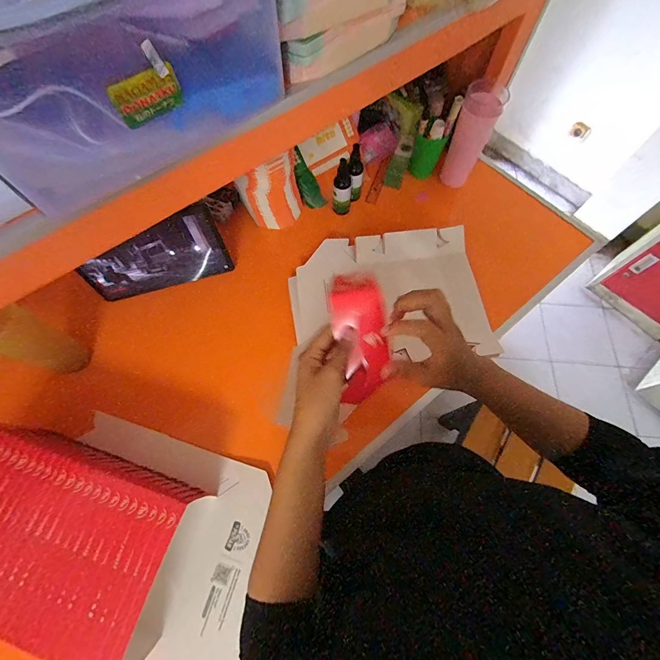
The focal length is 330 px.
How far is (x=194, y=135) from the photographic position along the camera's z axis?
331mm

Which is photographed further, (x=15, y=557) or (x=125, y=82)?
(x=15, y=557)

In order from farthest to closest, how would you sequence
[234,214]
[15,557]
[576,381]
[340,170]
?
[576,381] → [234,214] → [340,170] → [15,557]

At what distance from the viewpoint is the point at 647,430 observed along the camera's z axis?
1353 mm

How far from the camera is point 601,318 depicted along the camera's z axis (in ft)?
5.00

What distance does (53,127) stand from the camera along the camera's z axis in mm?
247

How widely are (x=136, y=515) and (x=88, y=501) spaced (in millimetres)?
63

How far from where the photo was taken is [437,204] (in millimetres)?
774

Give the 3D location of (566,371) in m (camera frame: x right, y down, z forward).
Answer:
(1.050, 0.184, 1.447)

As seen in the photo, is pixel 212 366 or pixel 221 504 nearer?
pixel 221 504

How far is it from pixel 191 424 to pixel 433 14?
2.610 feet

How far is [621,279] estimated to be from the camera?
1.46 metres

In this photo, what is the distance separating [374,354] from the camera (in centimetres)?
37.9

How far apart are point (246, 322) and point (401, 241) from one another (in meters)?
0.39

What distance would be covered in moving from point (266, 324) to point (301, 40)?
1.765 ft

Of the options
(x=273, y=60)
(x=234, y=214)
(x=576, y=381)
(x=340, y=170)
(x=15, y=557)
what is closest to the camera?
(x=273, y=60)

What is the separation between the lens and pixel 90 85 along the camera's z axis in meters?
0.24

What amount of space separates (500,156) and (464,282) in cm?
168.9

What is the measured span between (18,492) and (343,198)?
2.246 ft

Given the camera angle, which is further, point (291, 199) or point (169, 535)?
point (291, 199)

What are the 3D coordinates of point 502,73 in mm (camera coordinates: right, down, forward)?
(302, -450, 571)

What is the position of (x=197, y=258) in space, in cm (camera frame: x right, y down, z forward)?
(-24.6, -13.2, 60.5)

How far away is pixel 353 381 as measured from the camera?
0.39 metres
